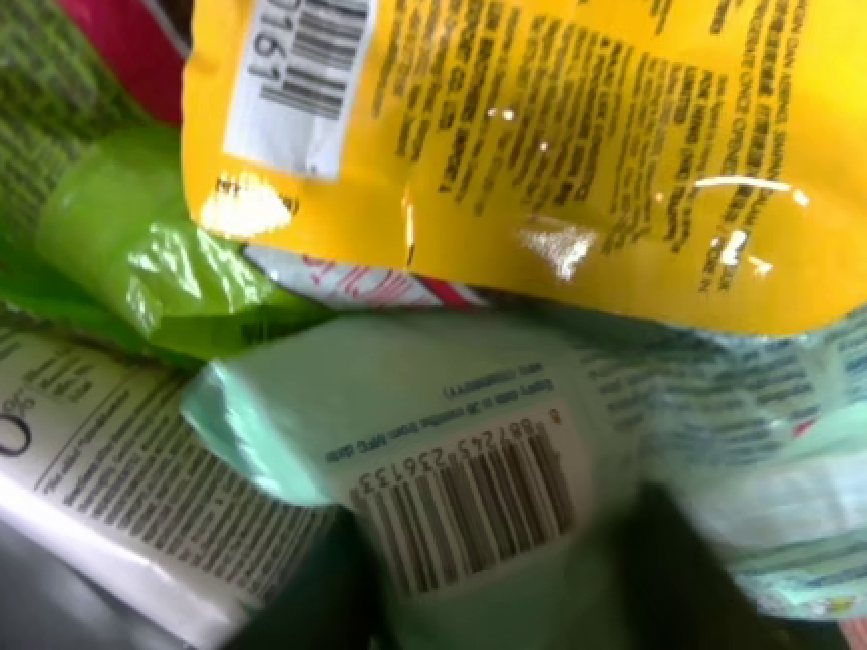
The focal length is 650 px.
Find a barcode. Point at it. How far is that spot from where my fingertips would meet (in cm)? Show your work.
Where the fingertips would meet: at (497, 521), depth ≈ 9.5 cm
Barcode: at (462, 508), depth ≈ 7.5 cm
Forward = object depth - fingertip depth = 7.5 - 9.5 = -2.0 cm
Right of the fingertips ≈ -0.4 cm
Down from the fingertips ≈ -0.9 cm
Straight-line distance = √(forward² + right² + down²) = √((-2.0)² + (-0.4)² + (-0.9)²) = 2.2 cm
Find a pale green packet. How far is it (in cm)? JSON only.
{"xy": [480, 426], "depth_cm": 7.7}
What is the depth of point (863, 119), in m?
0.081
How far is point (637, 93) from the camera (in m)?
0.077
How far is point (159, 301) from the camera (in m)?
0.080
